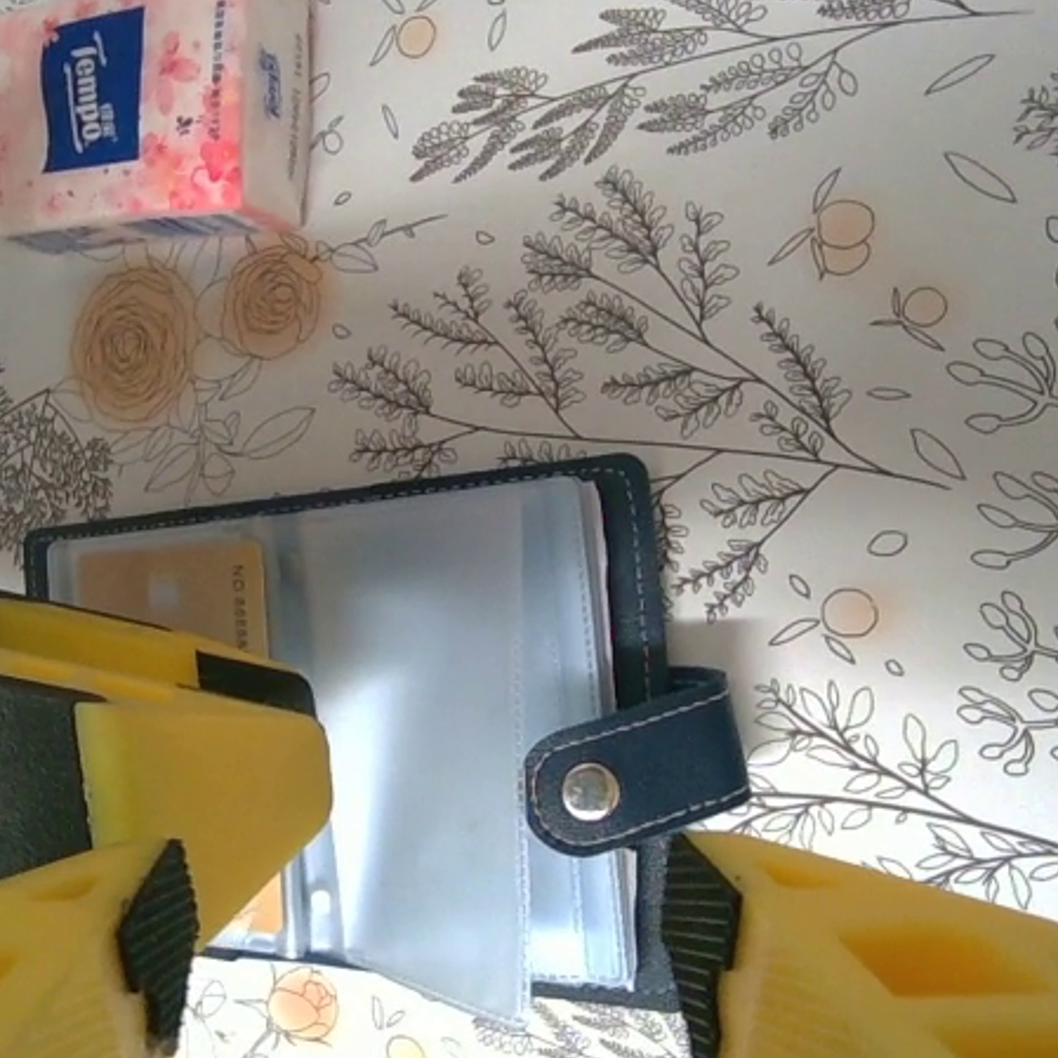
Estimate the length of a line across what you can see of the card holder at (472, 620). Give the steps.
Real span ~ 10.2 cm
Edge pixels: (362, 490), (426, 990)
Apparent span = sqrt((426 - 362)**2 + (990 - 490)**2) = 504 px
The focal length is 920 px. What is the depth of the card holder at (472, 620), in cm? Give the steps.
Depth = focal length * real span / apparent span = 920 * 10.2 / 504 = 18.6 cm
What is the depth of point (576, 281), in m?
0.184
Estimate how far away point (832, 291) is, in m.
0.165
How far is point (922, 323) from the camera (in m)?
0.159
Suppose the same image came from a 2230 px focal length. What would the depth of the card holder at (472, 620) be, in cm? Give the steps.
Depth = focal length * real span / apparent span = 2230 * 10.2 / 504 = 45.1 cm
